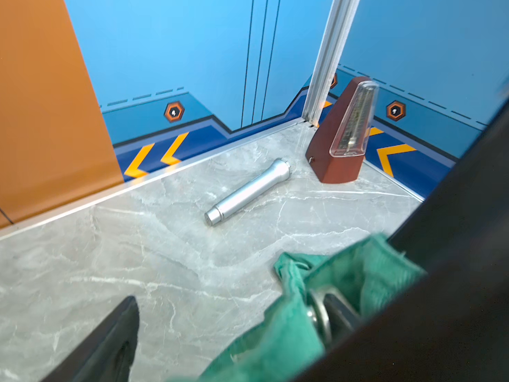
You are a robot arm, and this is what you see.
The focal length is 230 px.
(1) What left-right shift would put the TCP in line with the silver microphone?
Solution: 0.032 metres right.
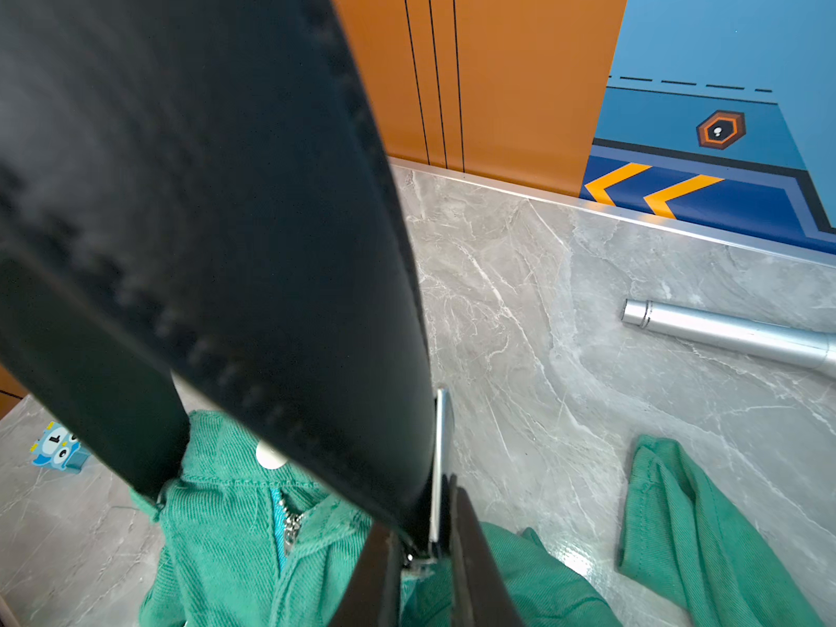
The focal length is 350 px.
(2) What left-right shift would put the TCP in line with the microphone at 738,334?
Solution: 0.321 metres right.
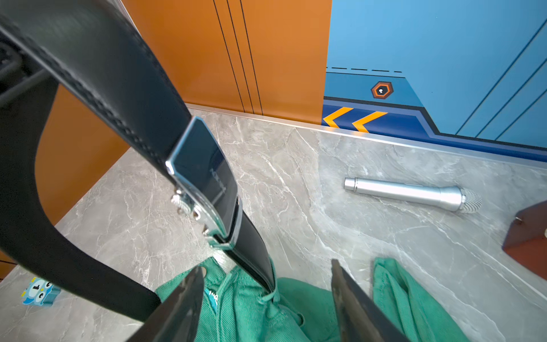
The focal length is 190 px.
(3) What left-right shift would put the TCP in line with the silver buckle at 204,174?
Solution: 0.034 metres left.
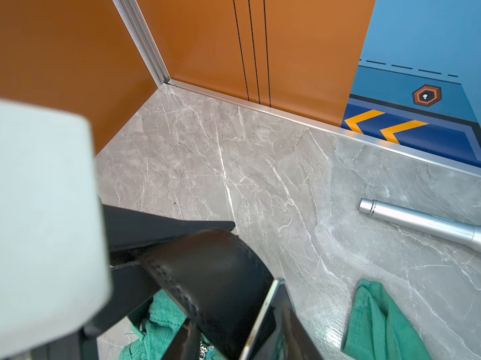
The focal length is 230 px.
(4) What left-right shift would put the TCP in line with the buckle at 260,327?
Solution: 0.007 metres right.
